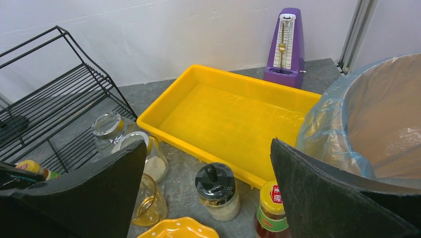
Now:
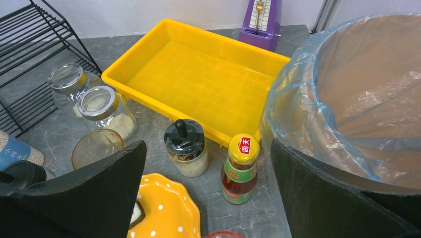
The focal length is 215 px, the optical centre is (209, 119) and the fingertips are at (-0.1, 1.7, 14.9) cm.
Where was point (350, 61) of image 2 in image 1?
[383, 99]
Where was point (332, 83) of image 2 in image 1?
[365, 121]
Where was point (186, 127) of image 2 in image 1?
[216, 172]
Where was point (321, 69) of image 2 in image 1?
[352, 110]
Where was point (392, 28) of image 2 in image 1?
out of view
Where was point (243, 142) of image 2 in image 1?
[275, 190]
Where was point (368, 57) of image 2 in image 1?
[403, 94]
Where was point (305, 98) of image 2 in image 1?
[336, 147]
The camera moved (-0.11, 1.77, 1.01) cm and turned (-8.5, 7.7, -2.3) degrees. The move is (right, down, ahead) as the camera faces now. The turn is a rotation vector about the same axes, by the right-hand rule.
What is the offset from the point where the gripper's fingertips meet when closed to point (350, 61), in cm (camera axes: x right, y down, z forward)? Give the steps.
In image 1: (383, 99)
Lens distortion: small
Corrected for the turn = (383, 99) rotated by (8.5, -7.7, 2.3) degrees = (344, 76)
Parallax in y = 76 - 61 = 15 px
Pixels from centre = 76 - 119 = -43 px
Depth = (focal length × move down - pixels from centre × move ahead) / parallax = (215 × 1.77 - (-43) × 1.01) / 15 = (380.55 - (-43.43)) / 15 = 423.98 / 15 = 28.3 cm
Right of the camera ≈ 18.8 cm
Down from the camera ≈ -7.7 cm
From the fingertips = (right, down, depth) - fingertips = (18.8, -7.7, 28.3) - (-0.1, 1.7, 14.9) = (18.9, -9.4, 13.4) cm
Would closing now pinch that exact spot? no
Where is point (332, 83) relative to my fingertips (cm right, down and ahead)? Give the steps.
In image 1: (365, 121)
Lens distortion: small, but there's too little parallax to triangulate reliably
Estimated depth ≈ 30.9 cm
Right of the camera ≈ 17.8 cm
Down from the camera ≈ -5.3 cm
From the fingertips = (right, down, depth) - fingertips = (17.8, -5.3, 30.9) - (-0.1, 1.7, 14.9) = (17.9, -7.0, 16.0) cm
Would closing now pinch that exact spot? no
